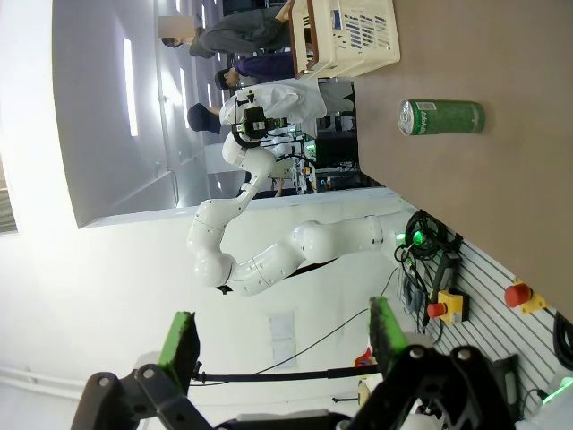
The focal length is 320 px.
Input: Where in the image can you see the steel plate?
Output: I don't see a steel plate.
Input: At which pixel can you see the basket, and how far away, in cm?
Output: (349,37), 62.4 centimetres
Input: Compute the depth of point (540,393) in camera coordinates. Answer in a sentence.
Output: It's 37.3 centimetres away.
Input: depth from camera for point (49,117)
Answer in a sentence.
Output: Point (49,117) sits about 167.9 centimetres away.
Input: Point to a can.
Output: (440,117)
